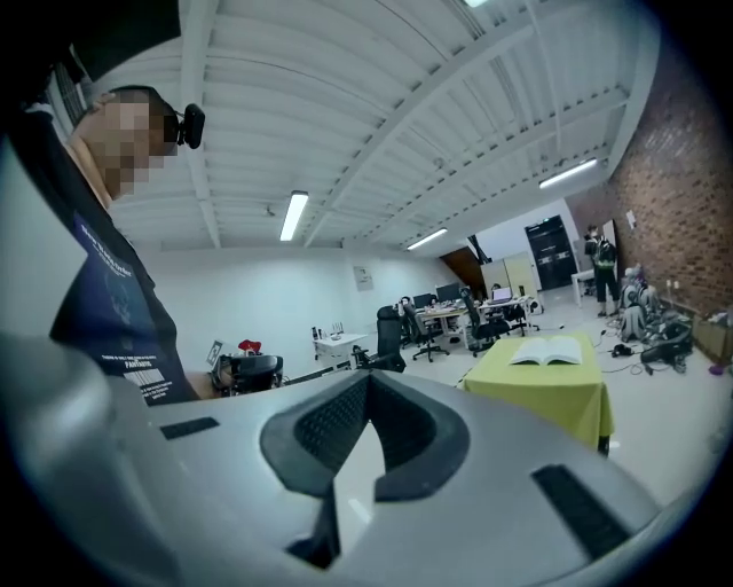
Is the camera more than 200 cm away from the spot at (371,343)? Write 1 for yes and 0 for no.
1

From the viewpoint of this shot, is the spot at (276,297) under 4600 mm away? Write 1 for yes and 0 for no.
1

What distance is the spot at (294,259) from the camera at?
Around 347.0 cm.

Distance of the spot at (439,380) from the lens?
About 211.5 cm.

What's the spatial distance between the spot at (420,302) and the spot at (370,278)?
~155.4 cm

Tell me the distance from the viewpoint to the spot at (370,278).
429.3 cm from the camera.

